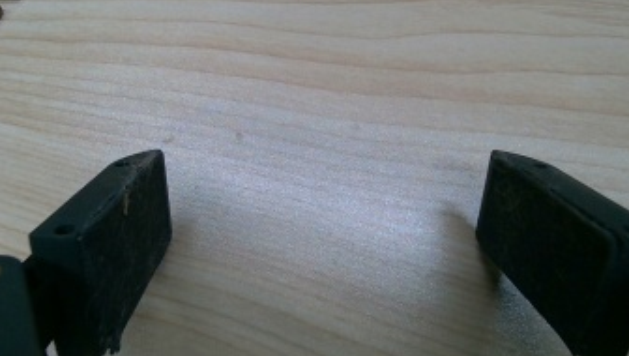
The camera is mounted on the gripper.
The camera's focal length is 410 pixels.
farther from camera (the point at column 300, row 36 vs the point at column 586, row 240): point at column 300, row 36
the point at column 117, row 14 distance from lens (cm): 13.0
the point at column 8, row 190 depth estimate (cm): 10.3
